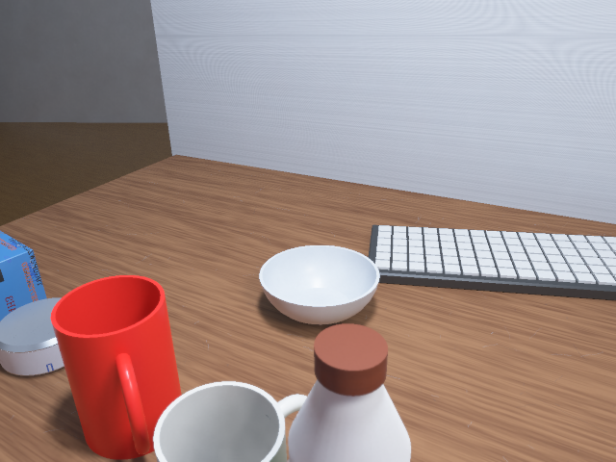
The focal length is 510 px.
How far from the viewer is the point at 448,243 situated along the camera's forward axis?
2.075ft

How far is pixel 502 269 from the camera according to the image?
57.6cm

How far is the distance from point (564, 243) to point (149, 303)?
49.1cm

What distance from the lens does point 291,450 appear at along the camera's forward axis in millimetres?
226

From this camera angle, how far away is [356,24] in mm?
771

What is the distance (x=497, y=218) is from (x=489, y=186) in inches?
2.44

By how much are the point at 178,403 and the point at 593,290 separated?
44.8 centimetres

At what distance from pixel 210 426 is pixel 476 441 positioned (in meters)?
0.201

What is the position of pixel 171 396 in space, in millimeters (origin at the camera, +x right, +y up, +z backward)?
(-103, -125, -376)

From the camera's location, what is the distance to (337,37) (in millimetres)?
792

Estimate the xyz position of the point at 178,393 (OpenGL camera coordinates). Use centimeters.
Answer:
(-10.1, -12.7, -39.0)

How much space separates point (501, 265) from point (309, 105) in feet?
1.416

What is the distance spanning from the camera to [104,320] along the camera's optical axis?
1.297ft

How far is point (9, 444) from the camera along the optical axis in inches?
14.89

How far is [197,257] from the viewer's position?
647 mm

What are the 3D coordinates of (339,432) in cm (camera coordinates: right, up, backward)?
(1.3, -8.2, -20.8)

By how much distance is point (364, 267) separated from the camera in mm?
551
